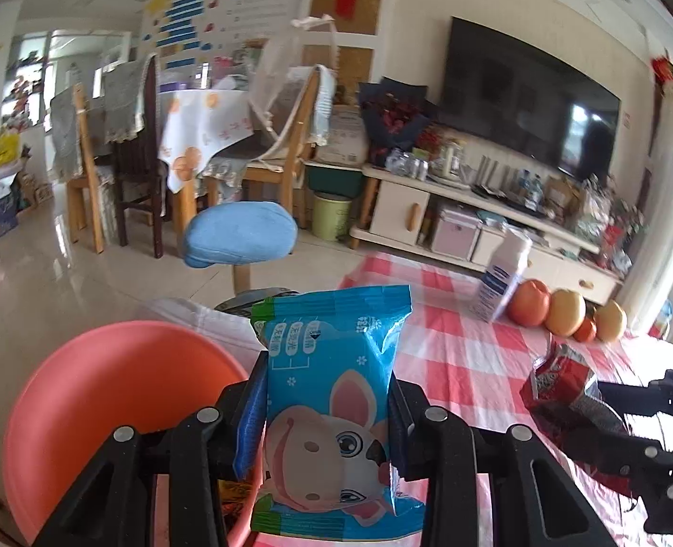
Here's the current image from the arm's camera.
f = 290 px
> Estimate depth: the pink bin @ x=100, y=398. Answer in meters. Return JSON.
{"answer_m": 0.185}
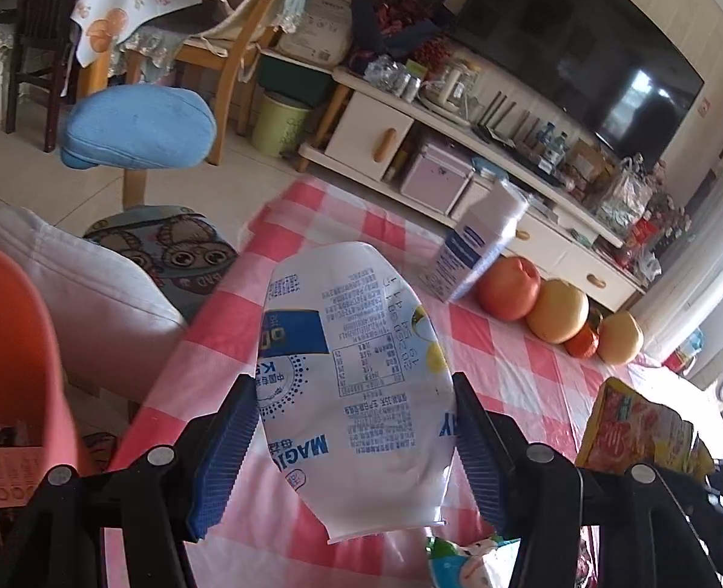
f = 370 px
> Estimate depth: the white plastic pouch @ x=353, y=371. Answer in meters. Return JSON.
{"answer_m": 0.108}
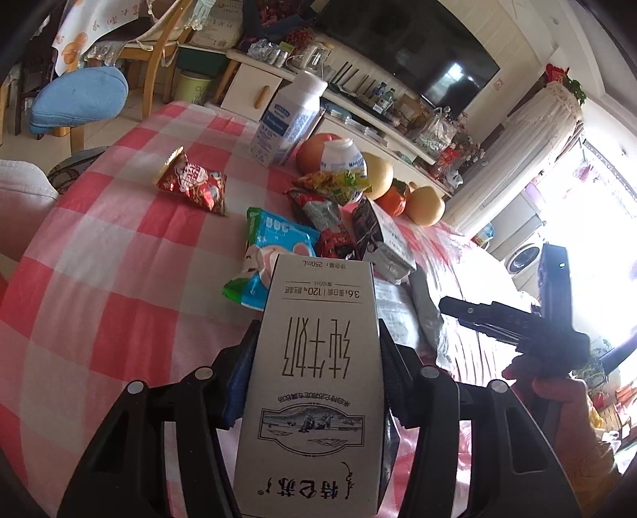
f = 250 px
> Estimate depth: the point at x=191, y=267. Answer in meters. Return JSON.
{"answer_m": 0.168}
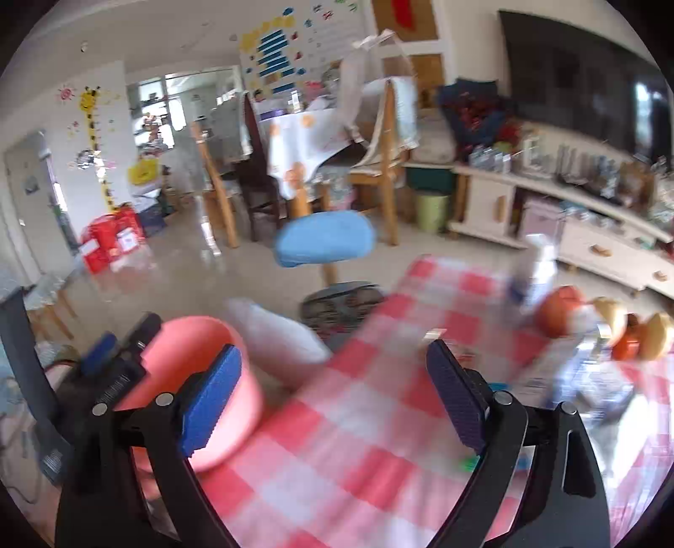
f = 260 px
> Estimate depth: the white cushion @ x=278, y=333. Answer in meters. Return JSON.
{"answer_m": 0.349}
